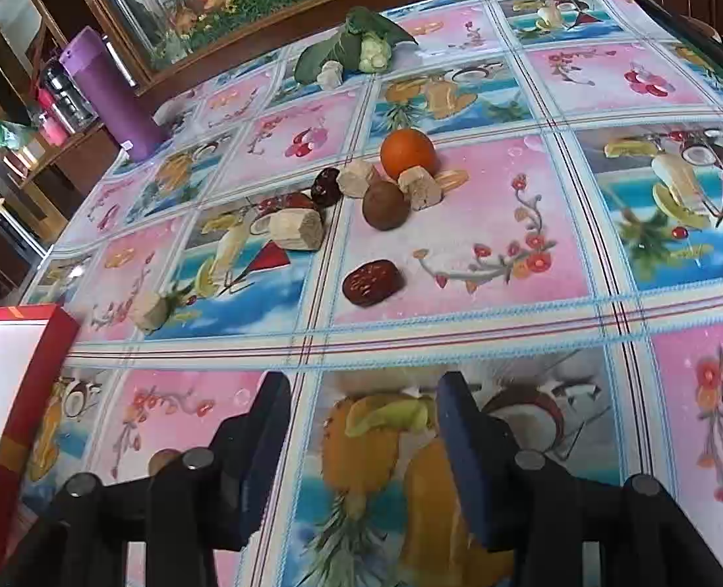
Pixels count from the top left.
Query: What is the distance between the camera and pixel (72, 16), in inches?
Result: approximately 40.3 in
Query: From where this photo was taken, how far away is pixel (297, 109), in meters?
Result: approximately 0.384 m
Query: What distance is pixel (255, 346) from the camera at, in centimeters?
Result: approximately 20.7 cm
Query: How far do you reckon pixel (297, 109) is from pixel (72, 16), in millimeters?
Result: approximately 1567 mm
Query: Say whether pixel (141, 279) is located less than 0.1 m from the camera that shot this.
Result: no
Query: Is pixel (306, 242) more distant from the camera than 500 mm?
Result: no
